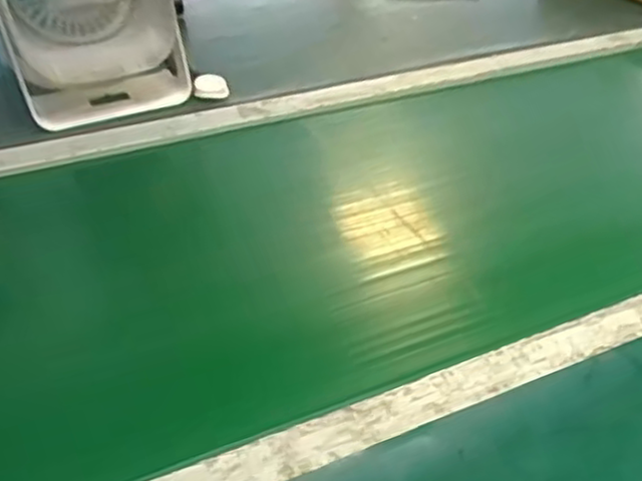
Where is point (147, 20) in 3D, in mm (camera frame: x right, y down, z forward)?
(-165, -214, 755)

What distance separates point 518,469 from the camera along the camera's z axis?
0.368m

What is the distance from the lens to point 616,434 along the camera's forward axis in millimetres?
379

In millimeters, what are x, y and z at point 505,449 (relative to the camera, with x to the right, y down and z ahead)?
(103, 117, 379)

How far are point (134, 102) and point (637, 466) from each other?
626mm

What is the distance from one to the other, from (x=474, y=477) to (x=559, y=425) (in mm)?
62

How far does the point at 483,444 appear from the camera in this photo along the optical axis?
38.3cm

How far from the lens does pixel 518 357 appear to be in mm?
436

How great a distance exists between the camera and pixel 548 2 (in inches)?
46.31

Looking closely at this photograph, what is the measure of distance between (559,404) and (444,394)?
6.8 cm

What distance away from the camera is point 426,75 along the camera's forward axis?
866 millimetres

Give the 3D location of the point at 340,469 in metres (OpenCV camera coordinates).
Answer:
(0.011, 0.122, 0.371)

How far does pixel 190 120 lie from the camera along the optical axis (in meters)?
0.767

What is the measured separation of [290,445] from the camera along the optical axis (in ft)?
1.285

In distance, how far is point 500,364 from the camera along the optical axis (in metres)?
0.432
